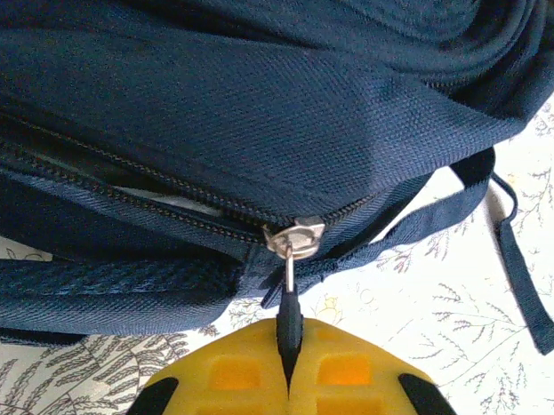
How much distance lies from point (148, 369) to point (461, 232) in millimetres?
207

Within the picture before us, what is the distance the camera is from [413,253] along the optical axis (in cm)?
21.3

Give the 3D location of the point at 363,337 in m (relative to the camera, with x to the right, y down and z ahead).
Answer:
(0.046, 0.069, 0.184)

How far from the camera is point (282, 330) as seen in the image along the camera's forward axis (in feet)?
0.26

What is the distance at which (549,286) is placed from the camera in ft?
0.82

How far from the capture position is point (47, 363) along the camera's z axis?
132 mm

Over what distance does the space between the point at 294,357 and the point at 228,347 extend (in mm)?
15

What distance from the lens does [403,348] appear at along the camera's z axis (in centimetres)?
19.0

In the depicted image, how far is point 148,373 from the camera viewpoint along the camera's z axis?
0.14m

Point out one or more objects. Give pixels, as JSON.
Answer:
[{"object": "silver zipper slider", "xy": [295, 237]}]

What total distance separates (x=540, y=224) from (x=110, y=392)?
311 mm

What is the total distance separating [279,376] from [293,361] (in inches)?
0.41

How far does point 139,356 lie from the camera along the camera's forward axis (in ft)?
0.47

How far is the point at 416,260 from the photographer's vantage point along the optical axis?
212mm

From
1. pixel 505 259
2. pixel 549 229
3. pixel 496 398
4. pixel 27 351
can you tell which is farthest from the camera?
pixel 549 229

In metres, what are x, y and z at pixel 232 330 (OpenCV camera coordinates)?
(-0.021, 0.057, 0.160)

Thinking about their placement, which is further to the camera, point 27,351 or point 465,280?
point 465,280
